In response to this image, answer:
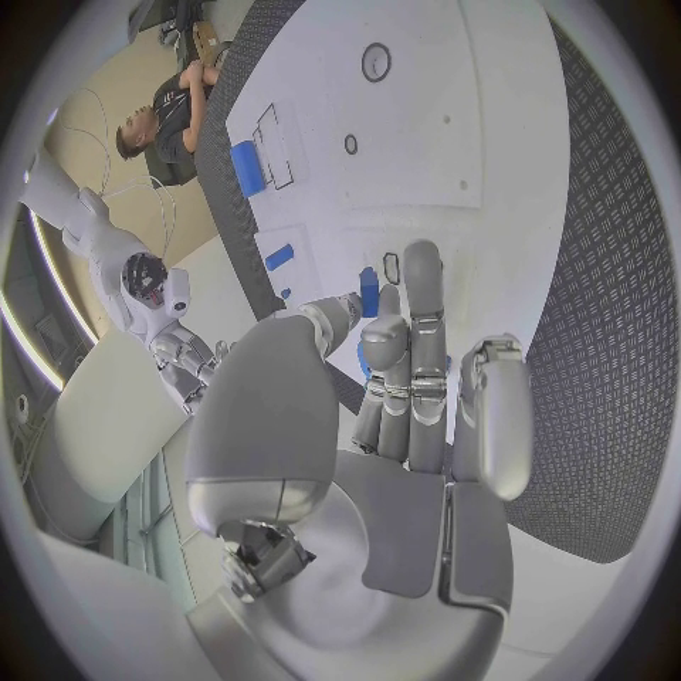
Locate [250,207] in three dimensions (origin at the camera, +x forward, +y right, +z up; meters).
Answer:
(0.291, -0.169, 0.196)

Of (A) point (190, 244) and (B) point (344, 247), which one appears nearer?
(B) point (344, 247)

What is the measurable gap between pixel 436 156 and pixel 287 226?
0.197 meters

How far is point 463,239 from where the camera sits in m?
0.100

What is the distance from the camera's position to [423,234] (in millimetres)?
117

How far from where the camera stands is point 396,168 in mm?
102

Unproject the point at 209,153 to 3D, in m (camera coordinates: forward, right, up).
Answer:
(0.309, -0.324, 0.364)

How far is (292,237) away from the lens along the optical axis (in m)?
0.219

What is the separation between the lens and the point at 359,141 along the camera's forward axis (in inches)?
4.21

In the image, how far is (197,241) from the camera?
1.168 meters

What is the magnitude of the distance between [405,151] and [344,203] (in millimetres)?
68

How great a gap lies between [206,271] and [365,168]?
1644 mm

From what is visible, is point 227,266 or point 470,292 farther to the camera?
point 227,266

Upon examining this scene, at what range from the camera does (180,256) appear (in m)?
1.092

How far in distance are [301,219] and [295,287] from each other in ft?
0.302

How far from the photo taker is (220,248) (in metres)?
1.303

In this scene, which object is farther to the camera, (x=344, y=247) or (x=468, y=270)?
(x=344, y=247)
